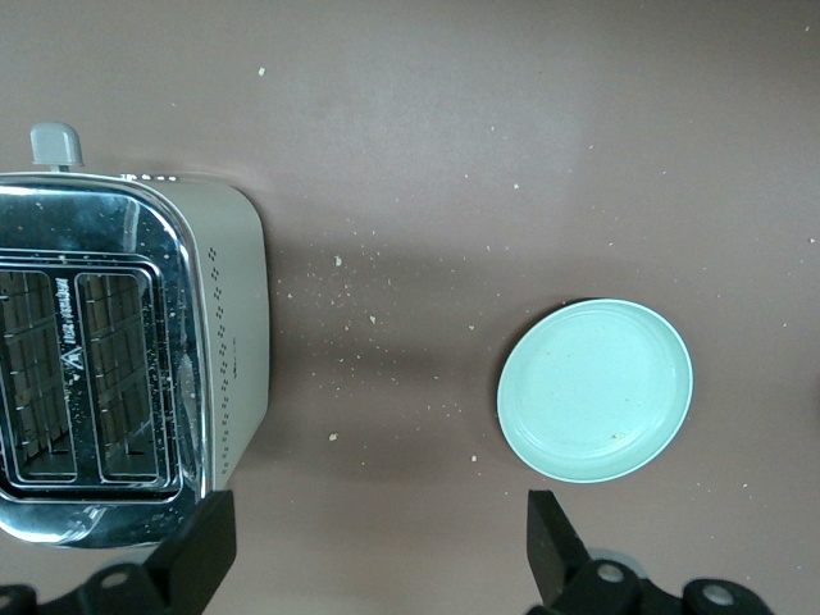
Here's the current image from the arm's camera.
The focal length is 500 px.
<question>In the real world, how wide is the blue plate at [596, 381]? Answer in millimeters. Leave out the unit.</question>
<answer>201</answer>
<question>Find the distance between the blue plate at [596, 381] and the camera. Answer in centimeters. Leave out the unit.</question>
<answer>51</answer>
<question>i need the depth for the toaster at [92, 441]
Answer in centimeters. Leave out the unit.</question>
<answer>31</answer>
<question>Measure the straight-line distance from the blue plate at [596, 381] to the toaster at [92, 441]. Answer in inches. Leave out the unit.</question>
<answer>17</answer>
